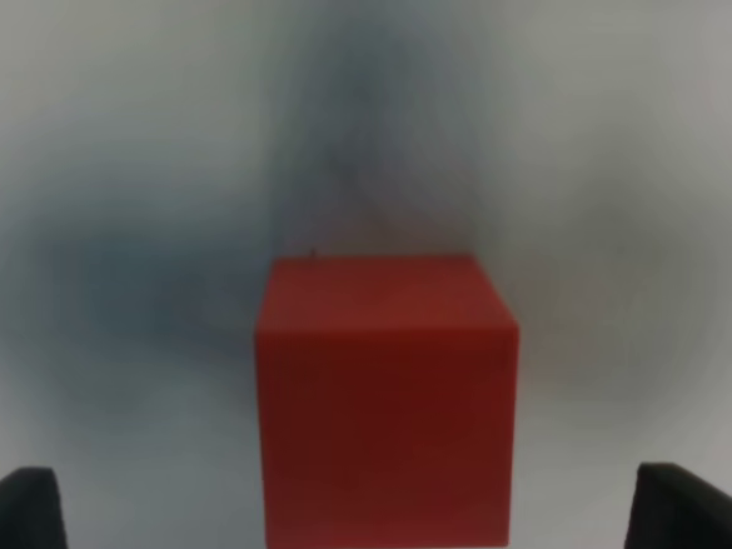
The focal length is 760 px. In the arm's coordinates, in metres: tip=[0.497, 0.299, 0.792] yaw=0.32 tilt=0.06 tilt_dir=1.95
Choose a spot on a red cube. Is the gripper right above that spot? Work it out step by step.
Red cube: at (383, 400)
Spot straight below the gripper: (356, 437)
Gap right in the picture ≈ 0.006 m
Gap up in the picture ≈ 0.008 m
Picture right, in the arm's axes = (cos(yaw), sin(yaw)) = (cos(0.32), sin(0.32)) = (0.949, 0.315)
Picture up, in the arm's axes = (-sin(yaw), cos(yaw)) = (-0.315, 0.949)
Move = gap right × picture right + gap up × picture up = 0.006 × (0.949, 0.315) + 0.008 × (-0.315, 0.949) = (0.003, 0.009) m
Target = tip + move = (0.497, 0.299) + (0.003, 0.009) = (0.500, 0.308) m
Distance to move = √(0.003² + 0.009²) = 0.009 m
Lined up (within 0.02 m)? 0.009 < 0.02, so yes
